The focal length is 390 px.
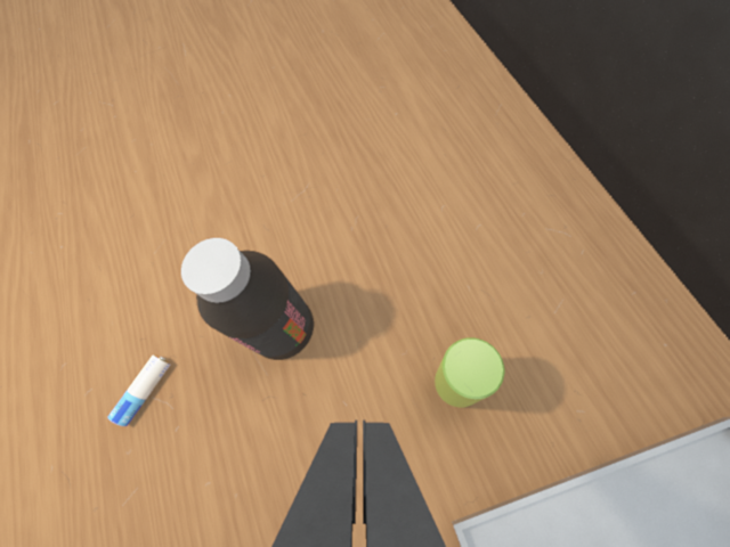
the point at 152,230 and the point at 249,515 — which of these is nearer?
the point at 249,515

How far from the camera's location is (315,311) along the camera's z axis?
0.996 feet

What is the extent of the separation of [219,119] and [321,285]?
0.21m

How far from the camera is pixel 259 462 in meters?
0.27

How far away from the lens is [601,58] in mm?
670

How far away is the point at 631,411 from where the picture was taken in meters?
0.26

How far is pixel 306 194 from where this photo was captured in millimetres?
346

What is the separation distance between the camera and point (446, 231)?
319 mm

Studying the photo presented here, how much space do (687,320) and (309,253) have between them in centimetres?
28.0

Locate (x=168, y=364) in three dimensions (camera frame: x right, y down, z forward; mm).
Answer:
(-146, 67, 291)

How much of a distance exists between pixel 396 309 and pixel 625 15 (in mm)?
640

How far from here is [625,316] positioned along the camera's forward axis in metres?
0.28

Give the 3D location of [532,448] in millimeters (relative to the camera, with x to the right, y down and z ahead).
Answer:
(108, 113, 253)

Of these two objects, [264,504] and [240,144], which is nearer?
[264,504]

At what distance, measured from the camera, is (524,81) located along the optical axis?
88.9 cm

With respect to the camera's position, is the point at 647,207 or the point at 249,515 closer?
the point at 249,515

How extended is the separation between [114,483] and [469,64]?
1.512 ft
